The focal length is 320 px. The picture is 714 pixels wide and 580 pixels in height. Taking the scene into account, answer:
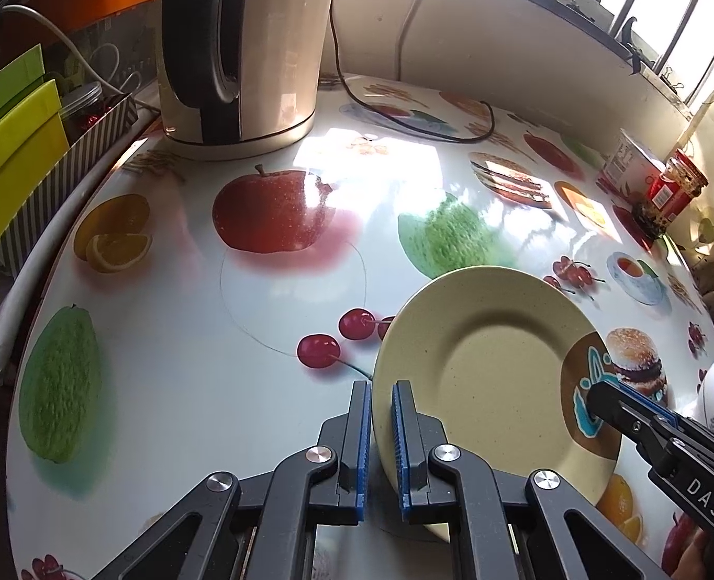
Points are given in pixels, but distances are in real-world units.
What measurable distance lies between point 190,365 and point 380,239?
13.3 cm

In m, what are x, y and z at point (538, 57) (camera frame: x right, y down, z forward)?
(0.278, -0.379, 0.351)

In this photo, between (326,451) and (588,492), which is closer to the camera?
(326,451)

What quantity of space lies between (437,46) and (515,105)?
167mm

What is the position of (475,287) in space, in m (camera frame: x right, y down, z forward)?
(0.060, -0.001, 0.156)

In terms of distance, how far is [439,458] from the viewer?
0.235ft

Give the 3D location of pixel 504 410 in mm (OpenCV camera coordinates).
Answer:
(70, 58, 135)

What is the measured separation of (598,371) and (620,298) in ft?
0.44

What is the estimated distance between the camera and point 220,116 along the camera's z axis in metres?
0.19

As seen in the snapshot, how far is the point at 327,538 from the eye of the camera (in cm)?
10.6

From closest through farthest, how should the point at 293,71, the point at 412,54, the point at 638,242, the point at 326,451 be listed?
the point at 326,451 < the point at 293,71 < the point at 638,242 < the point at 412,54

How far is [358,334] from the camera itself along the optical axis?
6.42 inches

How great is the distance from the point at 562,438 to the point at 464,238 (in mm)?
146

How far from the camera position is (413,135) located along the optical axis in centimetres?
29.2

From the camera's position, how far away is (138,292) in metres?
0.15

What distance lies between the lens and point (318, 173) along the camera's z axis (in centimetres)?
23.0

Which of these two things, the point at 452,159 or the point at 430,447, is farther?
the point at 452,159

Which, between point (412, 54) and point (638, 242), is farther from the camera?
point (412, 54)

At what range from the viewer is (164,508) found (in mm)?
99

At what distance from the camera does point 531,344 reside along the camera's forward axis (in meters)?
0.15

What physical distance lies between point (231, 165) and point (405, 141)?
159 mm

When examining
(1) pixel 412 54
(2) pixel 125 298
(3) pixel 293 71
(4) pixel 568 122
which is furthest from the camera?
(4) pixel 568 122

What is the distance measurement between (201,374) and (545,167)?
15.88 inches
